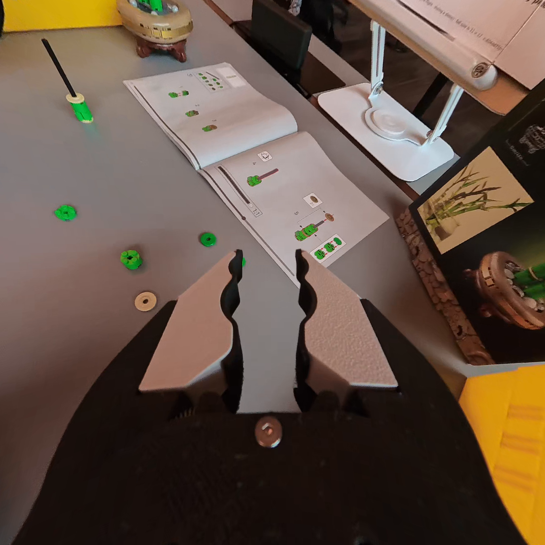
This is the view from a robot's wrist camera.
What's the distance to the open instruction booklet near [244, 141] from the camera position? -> Around 0.313 metres.
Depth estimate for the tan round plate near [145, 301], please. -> It's roughly 0.209 metres from the lens.
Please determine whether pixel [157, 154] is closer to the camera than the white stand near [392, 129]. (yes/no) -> Yes.
